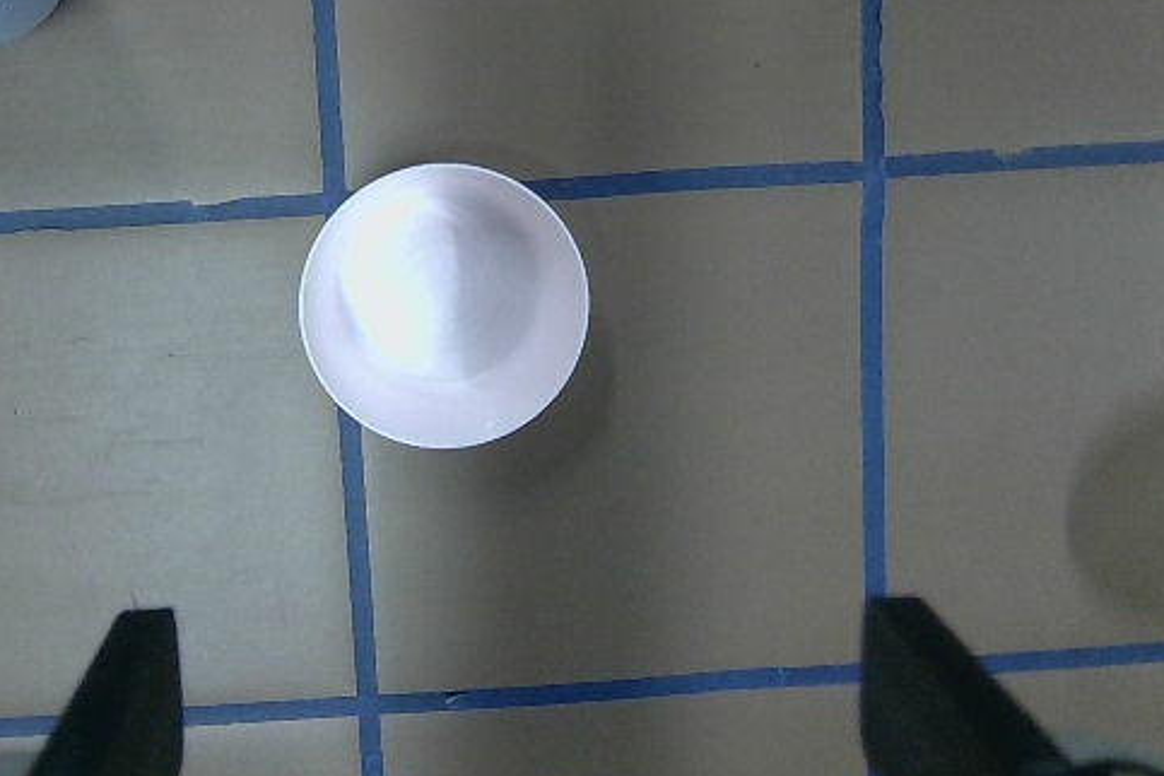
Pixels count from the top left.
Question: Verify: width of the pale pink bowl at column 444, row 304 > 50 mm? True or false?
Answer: true

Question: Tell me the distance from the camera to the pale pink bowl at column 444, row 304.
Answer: 498 mm

